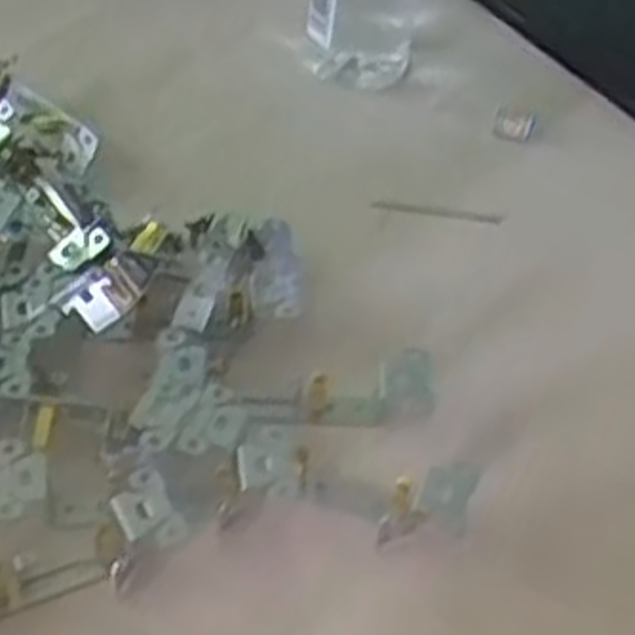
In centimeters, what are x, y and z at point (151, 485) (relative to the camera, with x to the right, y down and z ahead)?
(-5.9, 5.9, 42.7)

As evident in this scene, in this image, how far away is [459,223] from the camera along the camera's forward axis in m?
0.570

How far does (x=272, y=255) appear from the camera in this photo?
0.490 m

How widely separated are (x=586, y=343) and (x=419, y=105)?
17.2 cm

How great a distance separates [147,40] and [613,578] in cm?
37.6

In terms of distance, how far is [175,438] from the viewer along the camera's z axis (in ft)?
1.445

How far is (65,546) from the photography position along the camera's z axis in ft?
1.428

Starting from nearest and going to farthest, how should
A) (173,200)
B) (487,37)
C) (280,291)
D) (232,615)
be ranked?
(232,615) < (280,291) < (173,200) < (487,37)

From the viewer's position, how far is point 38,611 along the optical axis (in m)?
0.413

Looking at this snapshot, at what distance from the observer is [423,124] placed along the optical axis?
0.613 m

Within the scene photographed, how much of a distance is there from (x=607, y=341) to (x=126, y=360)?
7.92 inches

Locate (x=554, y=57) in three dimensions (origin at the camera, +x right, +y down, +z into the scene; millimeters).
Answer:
(129, -142, 666)

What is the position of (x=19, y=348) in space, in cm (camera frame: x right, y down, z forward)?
(-11.3, 1.2, 46.0)

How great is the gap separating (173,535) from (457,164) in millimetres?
269

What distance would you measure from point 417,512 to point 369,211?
7.05 inches

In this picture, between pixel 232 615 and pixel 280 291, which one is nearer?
pixel 232 615

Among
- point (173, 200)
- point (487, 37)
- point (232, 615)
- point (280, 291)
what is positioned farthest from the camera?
point (487, 37)

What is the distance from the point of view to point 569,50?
27.27 inches

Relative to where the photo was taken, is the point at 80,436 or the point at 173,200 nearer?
the point at 80,436

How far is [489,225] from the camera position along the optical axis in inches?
22.40

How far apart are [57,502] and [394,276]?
0.184 metres

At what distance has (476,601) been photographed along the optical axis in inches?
15.91
